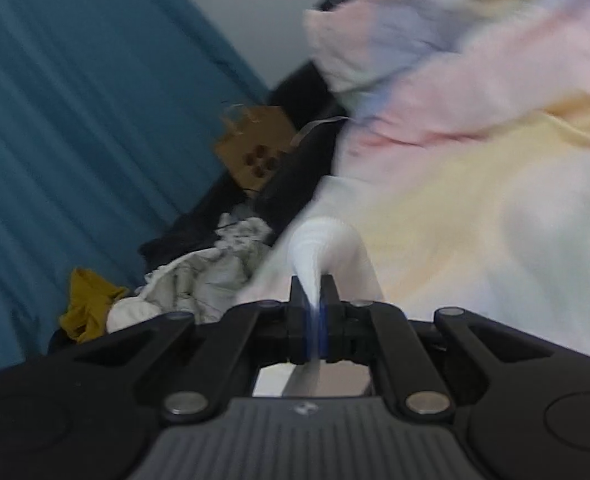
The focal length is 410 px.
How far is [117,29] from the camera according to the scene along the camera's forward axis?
1.516 meters

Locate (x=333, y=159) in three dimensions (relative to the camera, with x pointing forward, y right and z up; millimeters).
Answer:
(1021, 95, 200)

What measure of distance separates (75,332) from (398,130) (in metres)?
1.022

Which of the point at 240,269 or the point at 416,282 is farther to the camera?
the point at 240,269

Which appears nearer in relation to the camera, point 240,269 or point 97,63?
point 240,269

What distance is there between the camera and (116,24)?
4.968ft

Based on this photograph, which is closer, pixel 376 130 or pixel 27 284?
pixel 376 130

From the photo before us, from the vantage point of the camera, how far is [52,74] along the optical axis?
1362 millimetres

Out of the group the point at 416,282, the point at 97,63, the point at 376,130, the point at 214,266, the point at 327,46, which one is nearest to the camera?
the point at 416,282

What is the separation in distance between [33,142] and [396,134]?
1376mm

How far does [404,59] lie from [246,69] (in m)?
1.344

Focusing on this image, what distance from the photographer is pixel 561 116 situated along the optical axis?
0.349 metres

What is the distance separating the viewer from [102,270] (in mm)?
1458

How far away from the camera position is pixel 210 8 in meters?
1.702

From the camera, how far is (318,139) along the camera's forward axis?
1.025m

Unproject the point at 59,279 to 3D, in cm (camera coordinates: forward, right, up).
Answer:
(136.8, -87.3, -16.7)

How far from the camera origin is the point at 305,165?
39.42 inches

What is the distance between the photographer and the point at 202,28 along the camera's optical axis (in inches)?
68.55

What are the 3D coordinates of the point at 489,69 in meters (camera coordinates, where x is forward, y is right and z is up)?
(0.443, 0.242, 0.206)

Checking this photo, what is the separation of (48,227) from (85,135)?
385 mm

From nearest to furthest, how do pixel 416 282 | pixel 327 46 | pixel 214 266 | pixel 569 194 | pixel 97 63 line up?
pixel 569 194 → pixel 416 282 → pixel 327 46 → pixel 214 266 → pixel 97 63

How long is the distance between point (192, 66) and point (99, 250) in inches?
35.59
